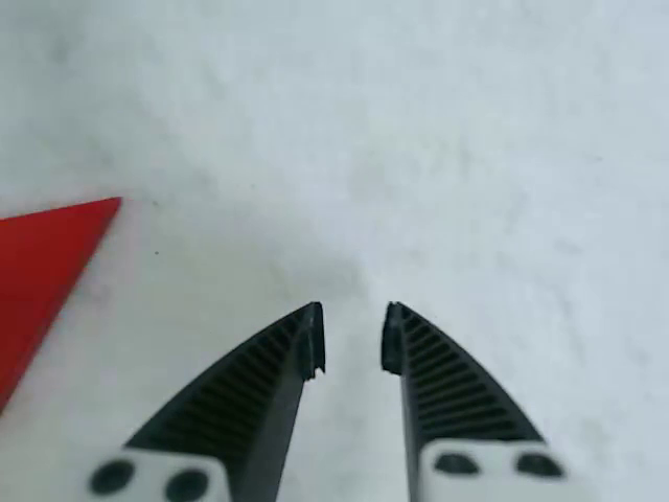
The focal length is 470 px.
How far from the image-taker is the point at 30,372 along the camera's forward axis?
0.510ft

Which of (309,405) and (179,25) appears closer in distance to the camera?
(179,25)

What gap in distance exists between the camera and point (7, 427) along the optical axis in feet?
0.53

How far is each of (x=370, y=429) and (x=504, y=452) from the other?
0.08 meters

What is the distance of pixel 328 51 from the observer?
4.99 inches

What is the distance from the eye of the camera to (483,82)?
126 millimetres

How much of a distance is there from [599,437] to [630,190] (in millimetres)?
75

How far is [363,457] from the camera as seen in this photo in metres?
0.15

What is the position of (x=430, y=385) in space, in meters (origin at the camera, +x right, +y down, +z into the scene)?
(0.017, 0.027, 0.096)

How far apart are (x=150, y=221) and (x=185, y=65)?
1.80 inches

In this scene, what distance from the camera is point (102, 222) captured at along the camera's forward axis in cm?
14.0

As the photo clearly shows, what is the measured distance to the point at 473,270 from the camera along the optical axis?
0.449 ft

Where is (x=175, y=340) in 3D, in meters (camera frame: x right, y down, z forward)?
(-0.054, 0.028, 0.149)

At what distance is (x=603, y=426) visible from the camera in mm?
144

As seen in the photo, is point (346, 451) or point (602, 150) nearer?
point (602, 150)

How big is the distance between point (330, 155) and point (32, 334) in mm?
110

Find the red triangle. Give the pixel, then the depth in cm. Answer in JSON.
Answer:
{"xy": [42, 263], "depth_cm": 14.3}
